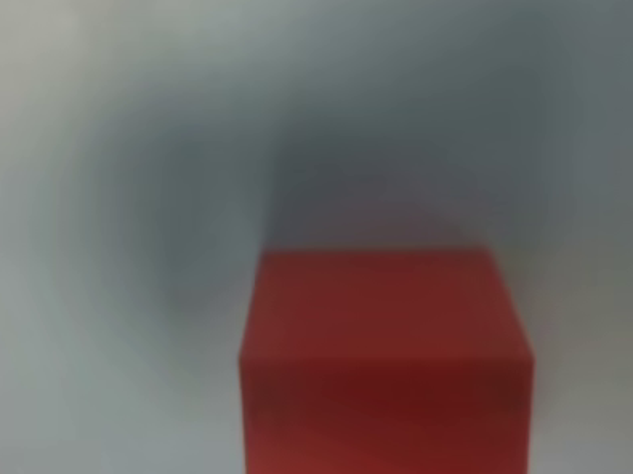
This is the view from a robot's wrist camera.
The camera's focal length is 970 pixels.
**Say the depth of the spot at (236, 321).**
6.5 inches.

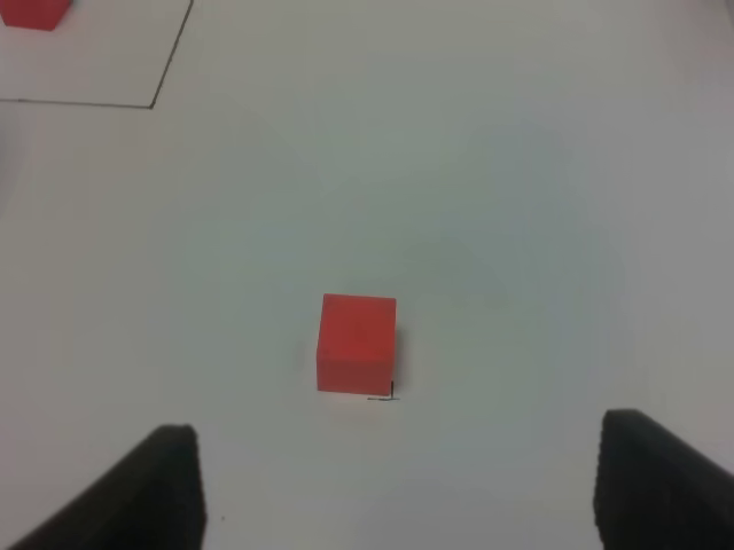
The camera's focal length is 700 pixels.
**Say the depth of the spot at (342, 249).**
17.7 inches.

